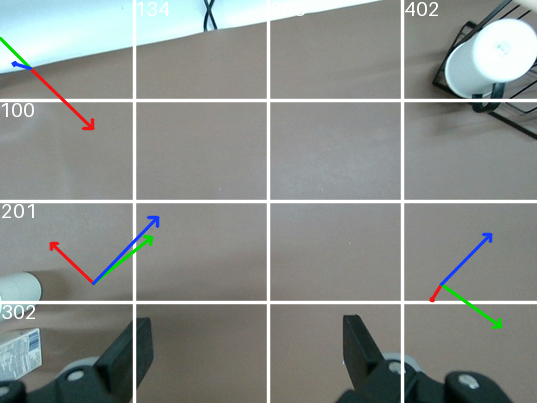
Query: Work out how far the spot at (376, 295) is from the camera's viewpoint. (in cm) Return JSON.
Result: {"result_cm": 60.1}
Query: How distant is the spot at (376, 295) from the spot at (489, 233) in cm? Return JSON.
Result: {"result_cm": 23.8}
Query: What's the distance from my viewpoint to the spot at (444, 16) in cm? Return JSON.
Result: {"result_cm": 60.4}
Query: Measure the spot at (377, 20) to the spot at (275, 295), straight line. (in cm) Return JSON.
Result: {"result_cm": 55.2}
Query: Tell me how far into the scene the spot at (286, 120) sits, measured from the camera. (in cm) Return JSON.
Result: {"result_cm": 61.3}
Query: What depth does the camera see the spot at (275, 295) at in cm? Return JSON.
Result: {"result_cm": 60.8}
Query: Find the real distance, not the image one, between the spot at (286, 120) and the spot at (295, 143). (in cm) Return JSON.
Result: {"result_cm": 4.6}
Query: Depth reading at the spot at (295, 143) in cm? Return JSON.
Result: {"result_cm": 61.2}
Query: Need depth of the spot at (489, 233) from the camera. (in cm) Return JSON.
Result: {"result_cm": 59.5}
